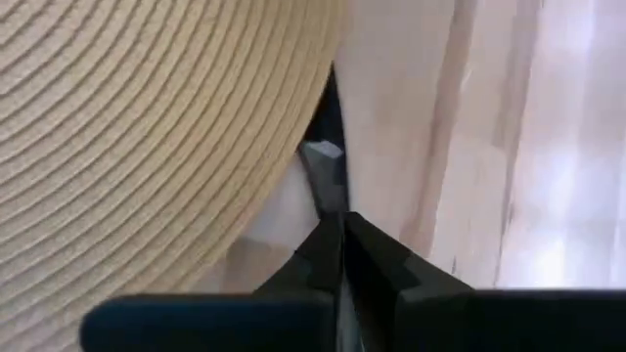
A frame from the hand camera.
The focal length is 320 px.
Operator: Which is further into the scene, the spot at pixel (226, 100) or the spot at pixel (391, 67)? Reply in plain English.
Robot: That's the spot at pixel (391, 67).
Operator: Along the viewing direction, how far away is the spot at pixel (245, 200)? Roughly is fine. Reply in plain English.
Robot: It's roughly 109mm from the lens.
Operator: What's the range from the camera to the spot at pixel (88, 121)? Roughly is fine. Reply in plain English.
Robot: Estimated at 95mm.
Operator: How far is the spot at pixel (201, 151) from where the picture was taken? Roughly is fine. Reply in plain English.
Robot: The depth is 105mm.
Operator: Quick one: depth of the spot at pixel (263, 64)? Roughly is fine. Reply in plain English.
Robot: About 114mm from the camera.
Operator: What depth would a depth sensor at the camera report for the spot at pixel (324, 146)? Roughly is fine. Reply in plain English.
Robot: About 119mm.
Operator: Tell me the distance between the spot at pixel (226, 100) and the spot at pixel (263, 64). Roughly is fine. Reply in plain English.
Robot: About 19mm apart.
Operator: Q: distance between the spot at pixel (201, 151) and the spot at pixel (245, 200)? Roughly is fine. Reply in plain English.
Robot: Looks like 22mm.
